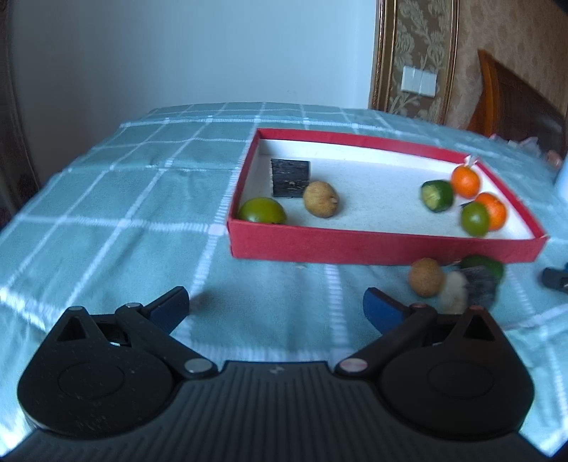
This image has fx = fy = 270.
If the brown fruit at column 425, row 277 tows the dark block at column 289, row 177 behind it, which way is the pair heading in the image, left or right?
Options: right | left
right

If the image were flipped top-to-bottom, would the dark block at column 289, row 177 lie to the left or right of the brown fruit at column 425, row 277?
Options: left | right
left

Suppose the brown fruit at column 425, row 277 and the dark block at column 289, row 177 were shifted, keeping their distances from the camera, so it looked straight through both. Which would be at the back, the dark block at column 289, row 177 or the brown fruit at column 425, row 277?
Options: the dark block | the brown fruit
the dark block

